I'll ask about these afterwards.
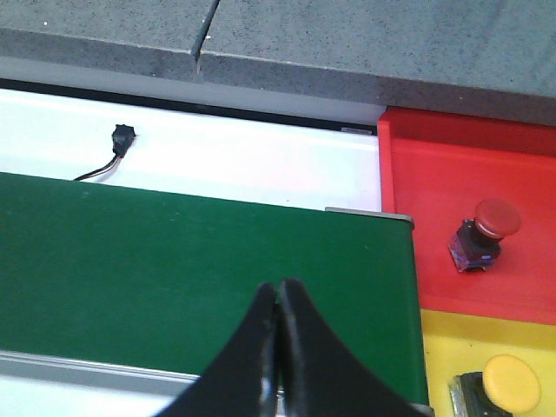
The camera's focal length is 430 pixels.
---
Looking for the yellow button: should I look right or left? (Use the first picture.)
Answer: right
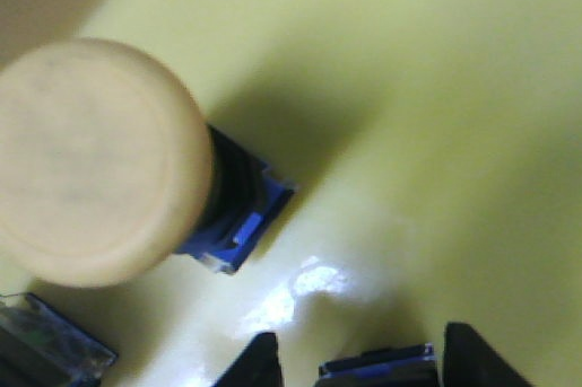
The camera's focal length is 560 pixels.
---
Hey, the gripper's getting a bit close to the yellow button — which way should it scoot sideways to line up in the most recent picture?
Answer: left
